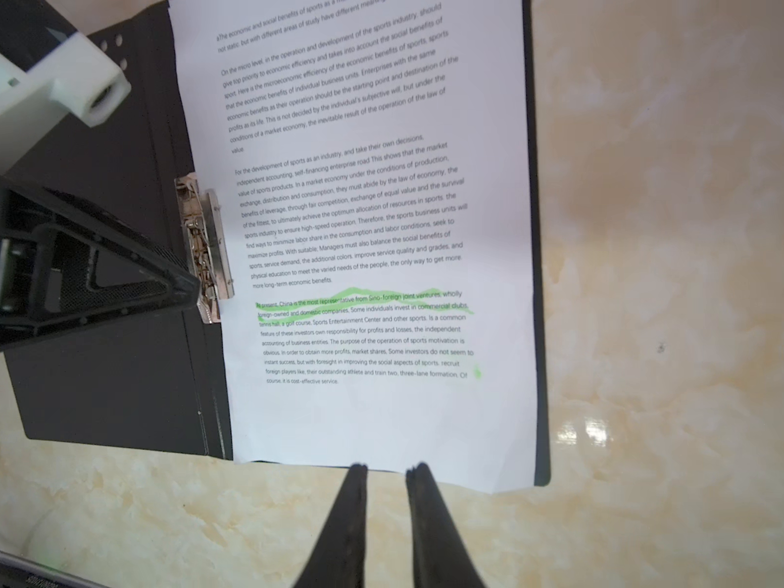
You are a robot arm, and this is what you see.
Left of the end effector or right of it, where's the metal clip? Answer in a sentence. -> The side of the gripper that the metal clip is on is the left.
How much does the wrist need to advance for the fingertips to be even with the metal clip? No need to be exact. Answer in a sentence. -> Only counting the approach direction, the metal clip is forward of the fingertip plane by 0.16 meters.
